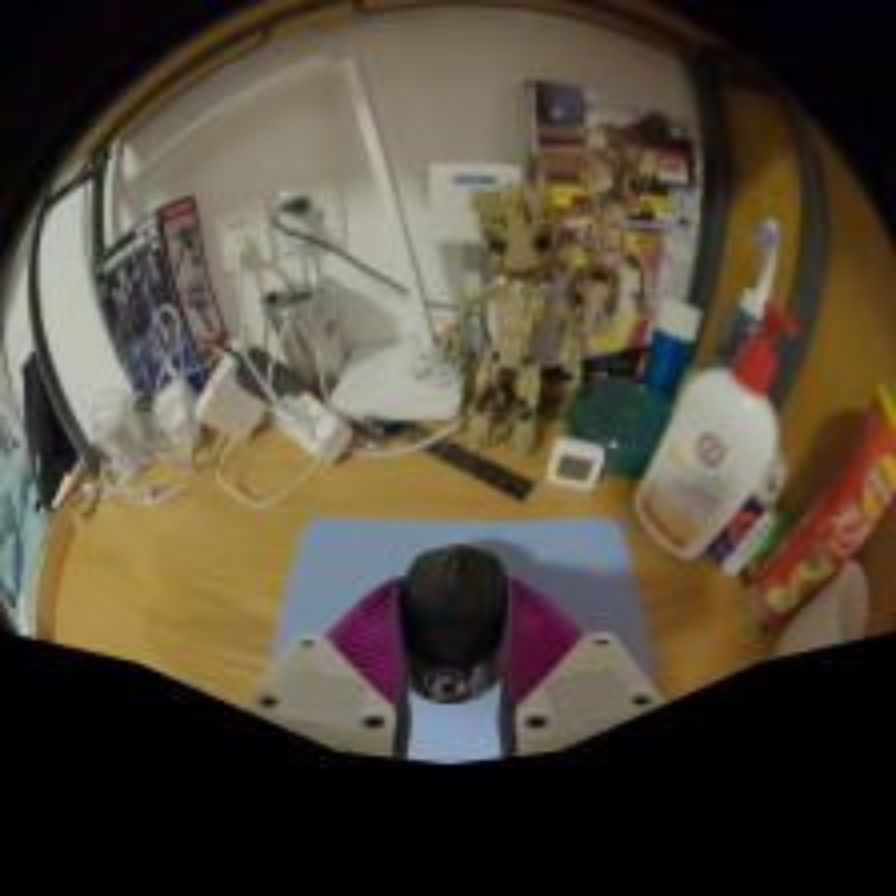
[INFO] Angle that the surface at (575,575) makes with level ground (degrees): 0°
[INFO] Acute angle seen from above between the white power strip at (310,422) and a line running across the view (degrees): 37°
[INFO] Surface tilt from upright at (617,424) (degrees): 89°
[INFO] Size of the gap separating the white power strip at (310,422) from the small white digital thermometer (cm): 17.7 centimeters
